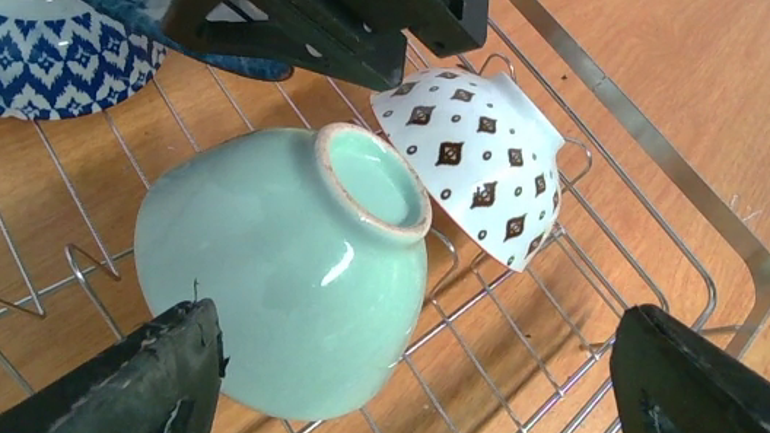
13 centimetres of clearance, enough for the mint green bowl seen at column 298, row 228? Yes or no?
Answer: yes
